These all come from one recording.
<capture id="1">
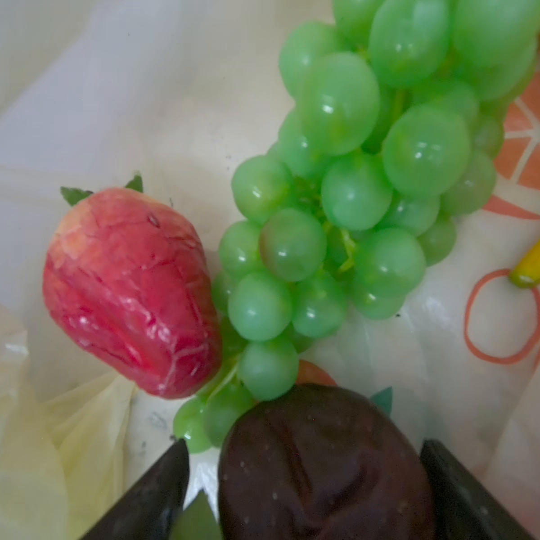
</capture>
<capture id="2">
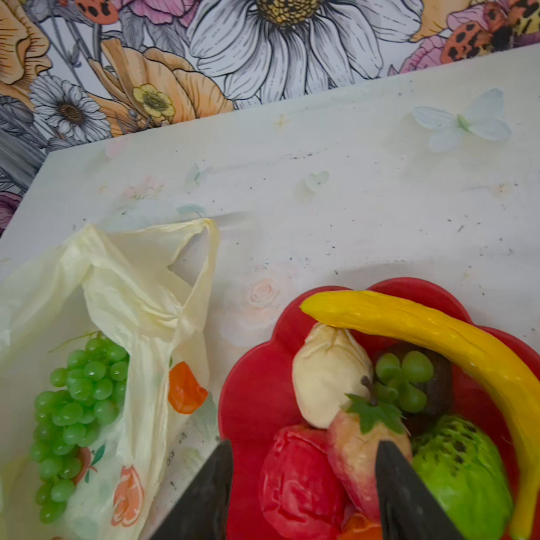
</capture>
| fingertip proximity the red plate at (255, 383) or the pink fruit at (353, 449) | the pink fruit |
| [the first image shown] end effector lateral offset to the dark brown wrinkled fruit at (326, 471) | right: 6 mm |
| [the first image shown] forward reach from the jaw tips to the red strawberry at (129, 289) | 16 mm |
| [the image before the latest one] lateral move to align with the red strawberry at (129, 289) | left: 49 mm |
